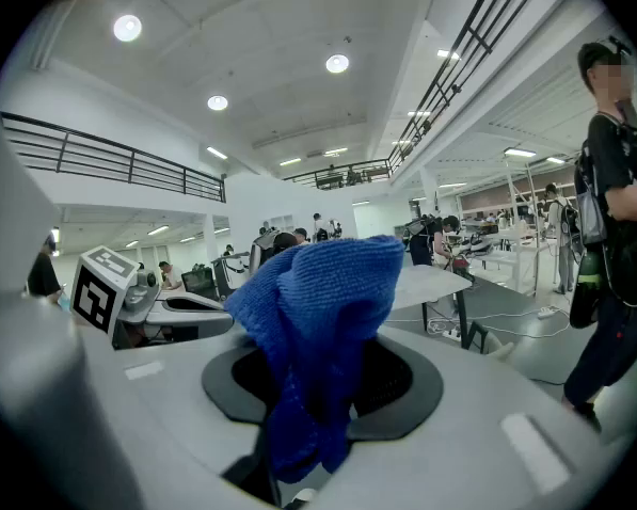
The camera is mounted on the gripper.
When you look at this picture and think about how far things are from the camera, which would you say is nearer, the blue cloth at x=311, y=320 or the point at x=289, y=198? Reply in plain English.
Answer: The blue cloth at x=311, y=320 is closer to the camera.
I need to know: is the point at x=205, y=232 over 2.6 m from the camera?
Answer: Yes.
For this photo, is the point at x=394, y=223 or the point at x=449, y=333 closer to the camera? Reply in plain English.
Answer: The point at x=449, y=333 is closer.
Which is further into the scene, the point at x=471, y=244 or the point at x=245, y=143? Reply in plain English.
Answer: It would be the point at x=245, y=143.
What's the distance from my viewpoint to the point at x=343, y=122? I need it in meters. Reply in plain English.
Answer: Maybe 5.08 m.
